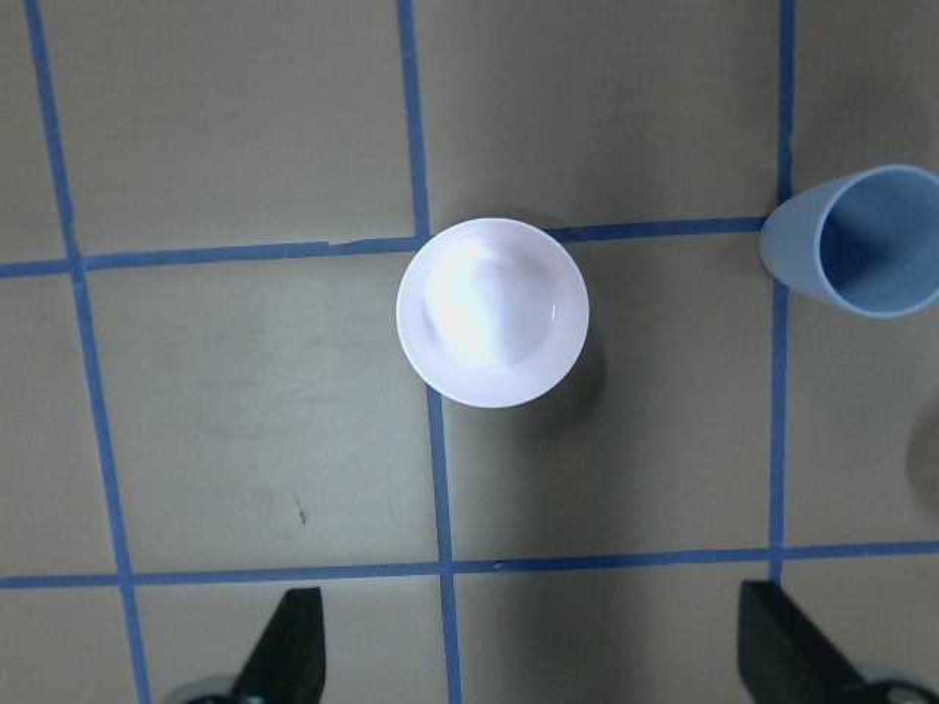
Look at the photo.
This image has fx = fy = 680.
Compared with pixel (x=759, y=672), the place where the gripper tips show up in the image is higher.
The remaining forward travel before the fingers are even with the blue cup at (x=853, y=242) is 30.8 cm.
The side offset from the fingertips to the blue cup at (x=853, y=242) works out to 24.4 cm right.
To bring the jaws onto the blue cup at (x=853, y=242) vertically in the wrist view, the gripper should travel 10.1 cm up.
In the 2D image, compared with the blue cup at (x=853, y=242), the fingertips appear lower.
